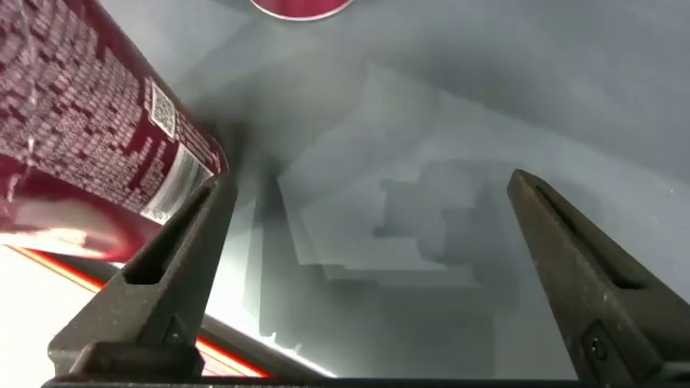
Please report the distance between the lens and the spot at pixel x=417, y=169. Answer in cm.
about 15.5 centimeters

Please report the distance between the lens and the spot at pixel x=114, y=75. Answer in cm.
about 8.8 centimeters

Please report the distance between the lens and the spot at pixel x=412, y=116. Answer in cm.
about 16.3 centimeters

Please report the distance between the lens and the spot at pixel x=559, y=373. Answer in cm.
about 13.1 centimeters

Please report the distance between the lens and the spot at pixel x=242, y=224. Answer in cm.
about 14.7 centimeters

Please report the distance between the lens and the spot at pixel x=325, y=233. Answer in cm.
about 14.6 centimeters

